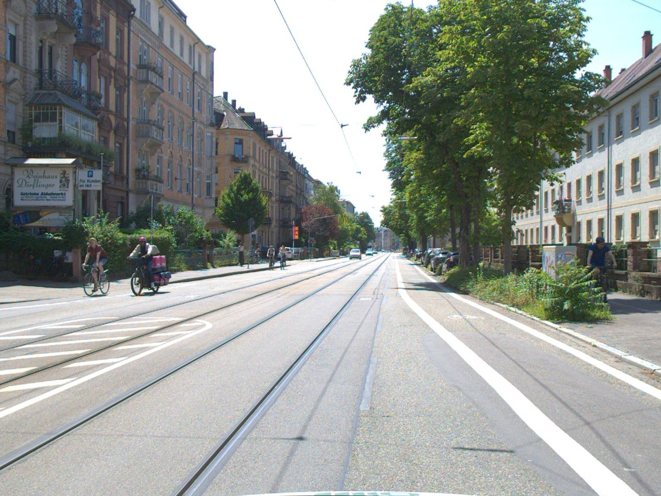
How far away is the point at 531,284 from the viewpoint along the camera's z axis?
17.4m

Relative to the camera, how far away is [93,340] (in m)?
10.7

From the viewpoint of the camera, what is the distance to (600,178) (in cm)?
4480

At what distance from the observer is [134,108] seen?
47018 millimetres

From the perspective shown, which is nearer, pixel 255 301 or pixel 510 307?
pixel 510 307

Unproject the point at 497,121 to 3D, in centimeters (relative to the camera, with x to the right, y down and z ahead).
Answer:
(535, -386, 2137)

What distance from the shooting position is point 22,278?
26287 mm

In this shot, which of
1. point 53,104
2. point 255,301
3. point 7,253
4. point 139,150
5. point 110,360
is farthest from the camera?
point 139,150

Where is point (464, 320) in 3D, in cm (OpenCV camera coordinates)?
(279, 143, 1385)

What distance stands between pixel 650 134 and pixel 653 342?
94.5 ft

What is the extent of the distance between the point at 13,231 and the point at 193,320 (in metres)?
16.5

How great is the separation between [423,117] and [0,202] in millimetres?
19965

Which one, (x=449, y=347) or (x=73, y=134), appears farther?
(x=73, y=134)

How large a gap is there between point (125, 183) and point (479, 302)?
33473mm

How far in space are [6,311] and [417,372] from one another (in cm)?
1099

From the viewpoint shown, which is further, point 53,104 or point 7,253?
point 53,104

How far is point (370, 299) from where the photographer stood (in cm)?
1921

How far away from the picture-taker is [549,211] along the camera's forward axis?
58.9 meters

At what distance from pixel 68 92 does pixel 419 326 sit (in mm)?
31369

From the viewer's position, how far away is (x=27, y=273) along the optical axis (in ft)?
87.2

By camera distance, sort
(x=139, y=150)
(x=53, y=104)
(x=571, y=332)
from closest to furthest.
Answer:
1. (x=571, y=332)
2. (x=53, y=104)
3. (x=139, y=150)

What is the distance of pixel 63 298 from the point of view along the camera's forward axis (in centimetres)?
1911

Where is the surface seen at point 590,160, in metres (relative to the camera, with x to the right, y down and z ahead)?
(18.18, -5.83, 46.59)
